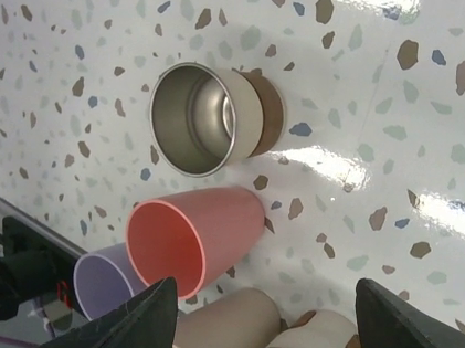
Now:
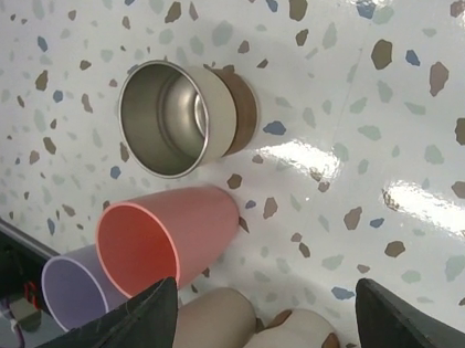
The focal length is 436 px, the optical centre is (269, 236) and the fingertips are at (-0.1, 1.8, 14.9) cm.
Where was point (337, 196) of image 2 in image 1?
[362, 196]
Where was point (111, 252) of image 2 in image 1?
[140, 249]
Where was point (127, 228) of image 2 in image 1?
[156, 225]
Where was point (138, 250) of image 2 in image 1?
[166, 247]
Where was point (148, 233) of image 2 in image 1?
[176, 231]
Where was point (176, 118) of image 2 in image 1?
[204, 120]
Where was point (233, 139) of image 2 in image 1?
[260, 140]
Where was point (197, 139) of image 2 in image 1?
[224, 140]
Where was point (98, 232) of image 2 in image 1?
[128, 230]
